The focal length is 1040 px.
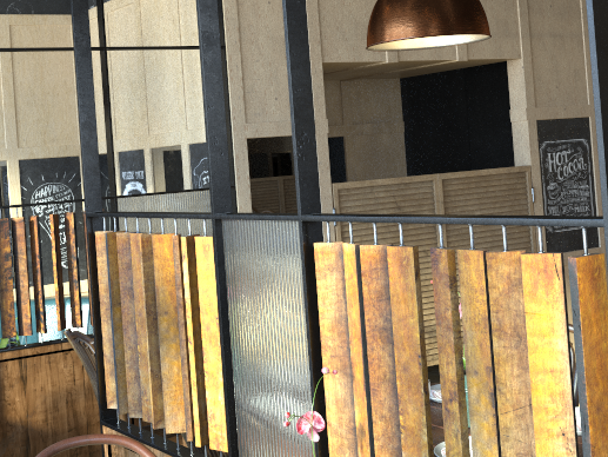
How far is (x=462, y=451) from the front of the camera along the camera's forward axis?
1.77 metres

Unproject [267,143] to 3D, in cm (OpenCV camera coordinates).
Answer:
(-18, -41, 500)

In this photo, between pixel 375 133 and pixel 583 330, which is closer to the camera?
pixel 583 330

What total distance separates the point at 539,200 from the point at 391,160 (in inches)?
43.6

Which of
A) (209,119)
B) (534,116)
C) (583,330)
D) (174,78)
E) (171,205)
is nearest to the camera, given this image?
(583,330)

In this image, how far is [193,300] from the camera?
97.8 inches

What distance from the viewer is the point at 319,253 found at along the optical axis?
203 cm

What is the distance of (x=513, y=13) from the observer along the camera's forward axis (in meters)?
5.93

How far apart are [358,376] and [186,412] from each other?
2.30 feet

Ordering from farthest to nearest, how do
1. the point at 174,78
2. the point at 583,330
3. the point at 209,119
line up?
the point at 174,78, the point at 209,119, the point at 583,330

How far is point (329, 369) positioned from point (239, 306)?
1.12 feet

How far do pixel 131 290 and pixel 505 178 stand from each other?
138 inches

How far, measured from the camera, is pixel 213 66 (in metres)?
2.33

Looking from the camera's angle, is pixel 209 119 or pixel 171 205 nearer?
pixel 209 119

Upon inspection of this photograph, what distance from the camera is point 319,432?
209 centimetres

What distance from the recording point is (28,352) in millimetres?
4333

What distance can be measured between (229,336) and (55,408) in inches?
90.4

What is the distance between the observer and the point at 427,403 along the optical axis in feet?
6.09

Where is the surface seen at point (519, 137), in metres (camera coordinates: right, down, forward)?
(1.22, -0.53, 6.05)

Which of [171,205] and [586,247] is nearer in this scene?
[586,247]

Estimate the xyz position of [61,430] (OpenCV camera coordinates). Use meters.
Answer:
(-1.03, 0.86, 4.43)

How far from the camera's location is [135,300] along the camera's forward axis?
2748 mm

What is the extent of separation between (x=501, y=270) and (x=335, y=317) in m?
0.46
